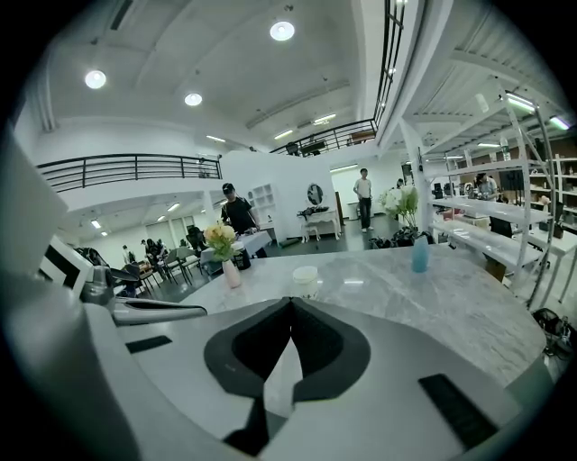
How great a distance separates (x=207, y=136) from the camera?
3.915 metres

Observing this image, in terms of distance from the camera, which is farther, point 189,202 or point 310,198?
point 189,202

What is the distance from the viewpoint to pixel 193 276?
2.829 metres

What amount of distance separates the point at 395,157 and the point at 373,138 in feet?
3.565

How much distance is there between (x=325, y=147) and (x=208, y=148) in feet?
14.591

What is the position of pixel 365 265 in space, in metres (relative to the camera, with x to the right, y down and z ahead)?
(0.304, 0.133, 0.519)

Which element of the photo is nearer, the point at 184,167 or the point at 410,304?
the point at 410,304

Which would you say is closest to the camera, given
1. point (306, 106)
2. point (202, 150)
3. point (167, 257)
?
point (167, 257)

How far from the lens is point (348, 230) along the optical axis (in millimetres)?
3916

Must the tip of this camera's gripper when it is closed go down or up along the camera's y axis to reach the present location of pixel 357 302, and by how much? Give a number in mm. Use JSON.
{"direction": "down", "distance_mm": 142}

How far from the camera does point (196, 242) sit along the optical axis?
3.141m

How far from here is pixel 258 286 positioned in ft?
1.784

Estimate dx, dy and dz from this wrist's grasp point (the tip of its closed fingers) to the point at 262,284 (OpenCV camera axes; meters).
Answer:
(-0.118, 0.166, 0.442)

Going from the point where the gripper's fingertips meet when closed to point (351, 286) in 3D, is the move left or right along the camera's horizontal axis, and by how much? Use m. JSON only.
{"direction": "right", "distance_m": 0.202}

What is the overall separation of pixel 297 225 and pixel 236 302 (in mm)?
3496

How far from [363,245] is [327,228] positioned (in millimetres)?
1133

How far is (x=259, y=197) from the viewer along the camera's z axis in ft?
13.430

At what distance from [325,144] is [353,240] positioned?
3.780 metres

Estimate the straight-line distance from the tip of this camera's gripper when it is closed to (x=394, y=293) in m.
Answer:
0.385

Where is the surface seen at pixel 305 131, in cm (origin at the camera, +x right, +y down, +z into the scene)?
(53.7, -425.9, 493.4)

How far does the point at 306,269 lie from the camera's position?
0.399 metres

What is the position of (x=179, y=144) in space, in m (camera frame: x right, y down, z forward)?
(-3.734, -2.952, 3.276)

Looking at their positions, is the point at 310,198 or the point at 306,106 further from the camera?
the point at 306,106

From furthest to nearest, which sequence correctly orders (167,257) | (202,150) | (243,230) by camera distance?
1. (202,150)
2. (167,257)
3. (243,230)

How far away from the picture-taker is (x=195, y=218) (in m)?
4.505

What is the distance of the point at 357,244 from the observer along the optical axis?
267.8 centimetres

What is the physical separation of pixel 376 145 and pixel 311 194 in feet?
10.053
